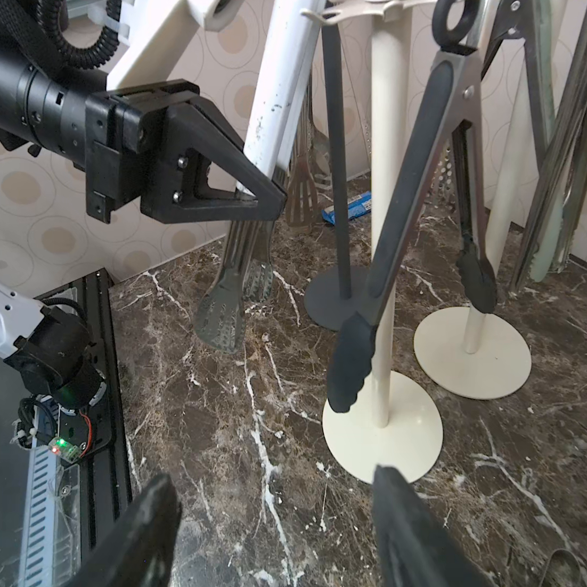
<question>Which side of the fingers is the marble at (554,471) on, and how far over?
a) right: 0.289 m b) left: 0.289 m</question>
<answer>a)</answer>
<question>What's the along-axis gap between the gripper tips and the marble at (554,471)?
a) 0.320 m b) 0.190 m</question>
<answer>b)</answer>
